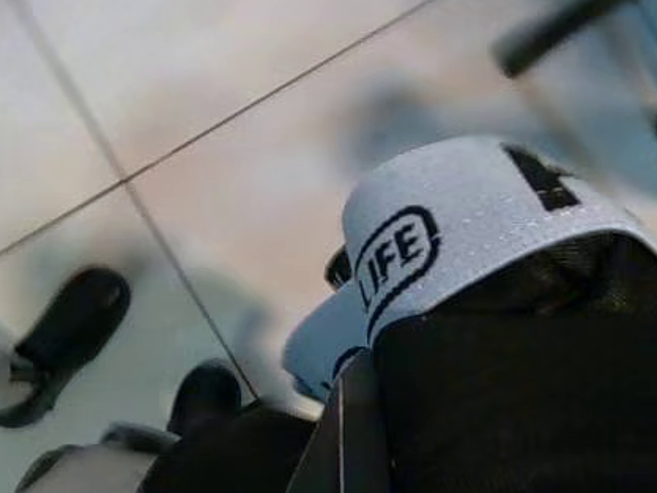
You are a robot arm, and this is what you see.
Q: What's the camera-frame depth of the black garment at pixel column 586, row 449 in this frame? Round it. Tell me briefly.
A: Around 8 cm.
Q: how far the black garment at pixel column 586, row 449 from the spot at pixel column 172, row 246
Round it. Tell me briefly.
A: ~60 cm
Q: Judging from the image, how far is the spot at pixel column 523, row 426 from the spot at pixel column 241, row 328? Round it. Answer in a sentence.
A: I'd say 57 cm.
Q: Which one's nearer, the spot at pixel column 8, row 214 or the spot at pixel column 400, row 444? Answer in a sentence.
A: The closer one is the spot at pixel column 400, row 444.
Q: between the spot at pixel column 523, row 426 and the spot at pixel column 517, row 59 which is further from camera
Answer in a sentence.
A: It would be the spot at pixel column 517, row 59.
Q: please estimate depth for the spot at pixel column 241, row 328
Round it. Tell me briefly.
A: Estimated at 63 cm.
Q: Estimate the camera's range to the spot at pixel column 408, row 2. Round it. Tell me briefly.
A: 67 cm, roughly.
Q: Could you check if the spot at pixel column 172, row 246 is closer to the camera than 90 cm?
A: yep
